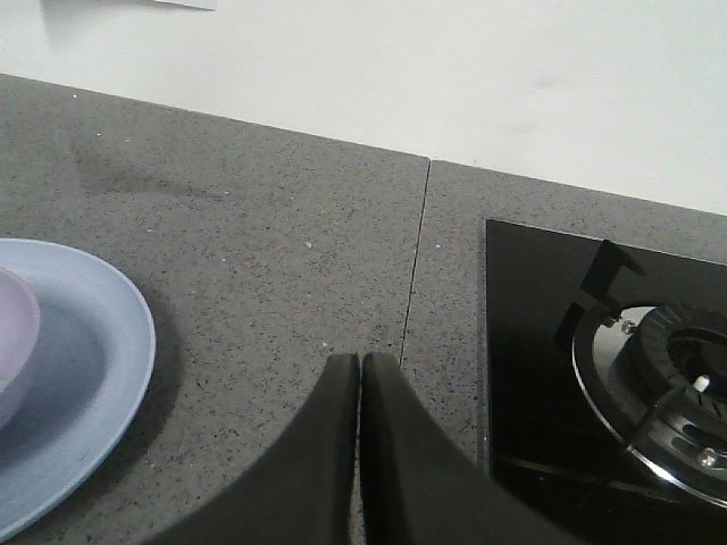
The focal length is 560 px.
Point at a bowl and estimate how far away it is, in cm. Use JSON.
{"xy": [18, 303], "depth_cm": 31.1}
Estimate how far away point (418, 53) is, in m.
0.536
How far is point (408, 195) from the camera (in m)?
0.539
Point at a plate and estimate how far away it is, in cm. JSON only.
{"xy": [97, 341], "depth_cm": 34.9}
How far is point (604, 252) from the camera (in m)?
0.414
